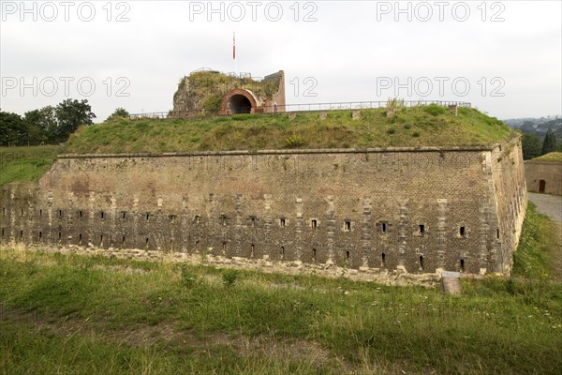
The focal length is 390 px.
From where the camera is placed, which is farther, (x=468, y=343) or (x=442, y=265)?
(x=442, y=265)

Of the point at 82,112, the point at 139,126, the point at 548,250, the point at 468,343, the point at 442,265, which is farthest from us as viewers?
the point at 82,112

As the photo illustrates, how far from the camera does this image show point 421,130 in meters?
16.2

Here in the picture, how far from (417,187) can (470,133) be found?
3.06 metres

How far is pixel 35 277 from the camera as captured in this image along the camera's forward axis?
11.6 m

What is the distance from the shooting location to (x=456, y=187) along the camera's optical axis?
14.8m

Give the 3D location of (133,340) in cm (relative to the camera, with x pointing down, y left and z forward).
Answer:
(306, 295, 785)

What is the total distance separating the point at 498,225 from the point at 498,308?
5.71 meters

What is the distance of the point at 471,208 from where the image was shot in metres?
14.6

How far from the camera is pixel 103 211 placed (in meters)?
20.2

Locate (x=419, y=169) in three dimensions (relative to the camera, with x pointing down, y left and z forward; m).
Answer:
(-0.71, -5.40, 15.36)

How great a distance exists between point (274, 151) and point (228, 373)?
1205 centimetres

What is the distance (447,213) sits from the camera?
584 inches

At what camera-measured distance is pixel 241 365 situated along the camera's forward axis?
662 centimetres

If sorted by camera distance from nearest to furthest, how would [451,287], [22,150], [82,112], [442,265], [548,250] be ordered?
[451,287], [442,265], [548,250], [22,150], [82,112]

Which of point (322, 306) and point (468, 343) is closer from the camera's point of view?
point (468, 343)

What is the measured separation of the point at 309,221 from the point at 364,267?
9.51 feet

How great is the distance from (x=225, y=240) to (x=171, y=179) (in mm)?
4126

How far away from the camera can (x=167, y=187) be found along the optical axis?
19109 millimetres

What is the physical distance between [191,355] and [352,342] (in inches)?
116

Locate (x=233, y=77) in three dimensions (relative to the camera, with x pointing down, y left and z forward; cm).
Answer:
(-744, 320, 2655)

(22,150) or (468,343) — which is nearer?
(468,343)

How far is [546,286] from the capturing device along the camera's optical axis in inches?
436
